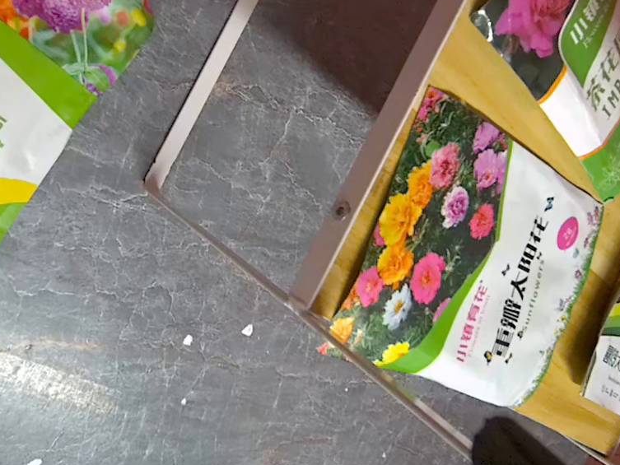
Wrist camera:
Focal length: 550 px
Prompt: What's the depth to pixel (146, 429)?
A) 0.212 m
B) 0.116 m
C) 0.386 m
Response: C

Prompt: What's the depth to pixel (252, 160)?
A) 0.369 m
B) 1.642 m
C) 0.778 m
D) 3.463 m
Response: A

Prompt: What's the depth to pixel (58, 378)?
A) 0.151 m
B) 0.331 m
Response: B

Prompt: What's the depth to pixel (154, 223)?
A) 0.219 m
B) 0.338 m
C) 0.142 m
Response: B

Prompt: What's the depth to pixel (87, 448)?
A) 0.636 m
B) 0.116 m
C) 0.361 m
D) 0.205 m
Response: C

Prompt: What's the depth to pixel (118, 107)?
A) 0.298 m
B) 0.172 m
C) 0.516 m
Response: A

